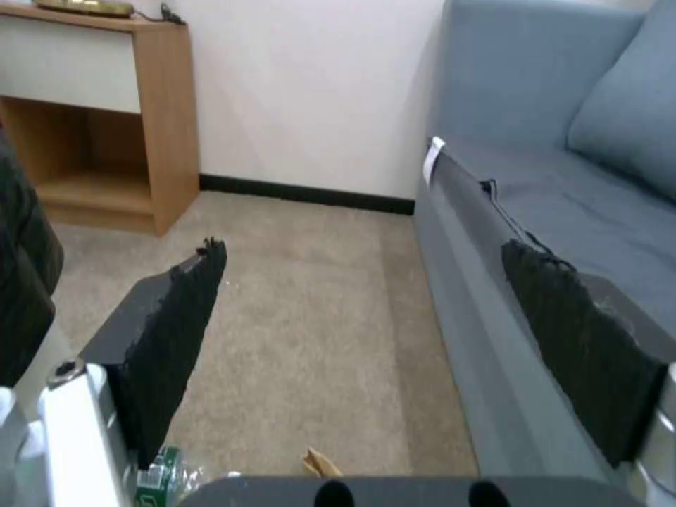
[INFO] the spot at (260, 65) vs the spot at (123, 24) farther: The spot at (260, 65)
[INFO] sensor-to-spot at (605, 214) distance: 57 cm
[INFO] distance between the spot at (394, 51) and the spot at (630, 110): 66 cm
[INFO] dist the spot at (605, 214) to the spot at (191, 414): 76 cm
[INFO] the spot at (332, 241)-the spot at (191, 414) closer to camera: The spot at (191, 414)
[INFO] the spot at (394, 51) compared to the spot at (630, 110), nearer: The spot at (630, 110)
[INFO] Euclidean distance the spot at (332, 241) to the spot at (123, 24): 70 cm
